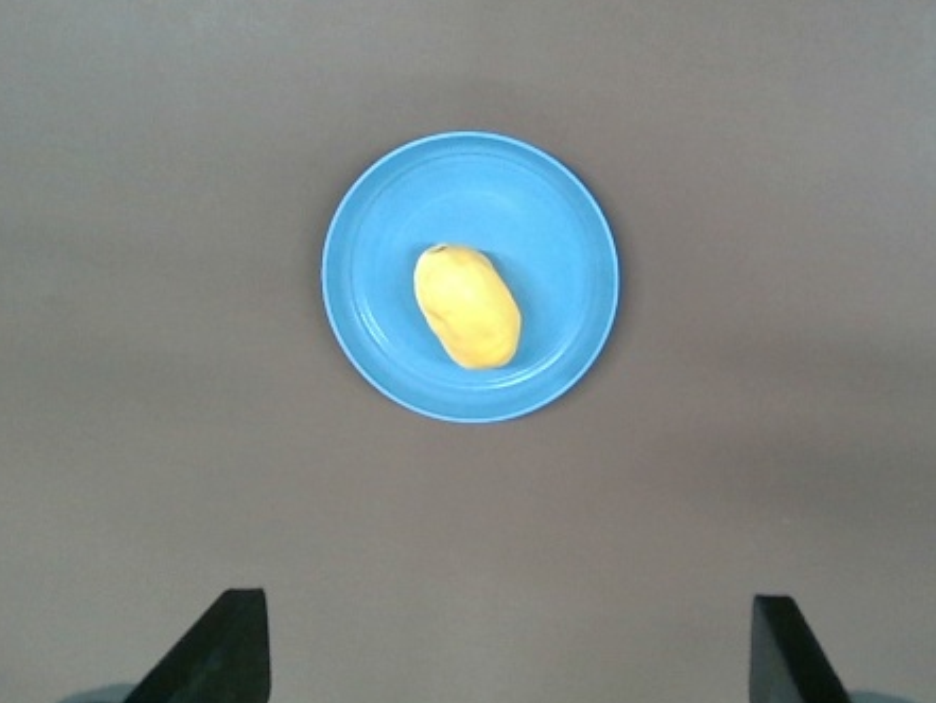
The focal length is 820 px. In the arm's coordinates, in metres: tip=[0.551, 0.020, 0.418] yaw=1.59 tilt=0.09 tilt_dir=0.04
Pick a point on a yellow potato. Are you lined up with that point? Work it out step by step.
Yellow potato: pixel (470, 309)
Spot straight below the gripper: (548, 278)
Error right in the image ≈ -0.050 m
Error up in the image ≈ -0.011 m
Image right, in the arm's axes = (cos(yaw), sin(yaw)) = (cos(1.59), sin(1.59)) = (-0.019, 1.000)
Image up, in the arm's axes = (-sin(yaw), cos(yaw)) = (-1.000, -0.019)
Move = error right × image right + error up × image up = -0.050 × (-0.019, 1.000) + (-0.011) × (-1.000, -0.019) = (0.012, -0.050) m
New position = tip + move = (0.551, 0.020) + (0.012, -0.050) = (0.563, -0.030) m
Distance to move = √(0.012² + (-0.050)²) = 0.051 m
Lined up (within 0.02 m)? 0.051 ≥ 0.02, so no
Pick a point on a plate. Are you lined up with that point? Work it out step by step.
Plate: pixel (484, 192)
Spot straight below the gripper: (548, 278)
Error right in the image ≈ -0.043 m
Error up in the image ≈ 0.060 m
Image right, in the arm's axes = (cos(yaw), sin(yaw)) = (cos(1.59), sin(1.59)) = (-0.019, 1.000)
Image up, in the arm's axes = (-sin(yaw), cos(yaw)) = (-1.000, -0.019)
Move = error right × image right + error up × image up = -0.043 × (-0.019, 1.000) + 0.060 × (-1.000, -0.019) = (-0.059, -0.044) m
New position = tip + move = (0.551, 0.020) + (-0.059, -0.044) = (0.492, -0.024) m
Distance to move = √((-0.059)² + (-0.044)²) = 0.074 m
Lined up (within 0.02 m)? 0.074 ≥ 0.02, so no
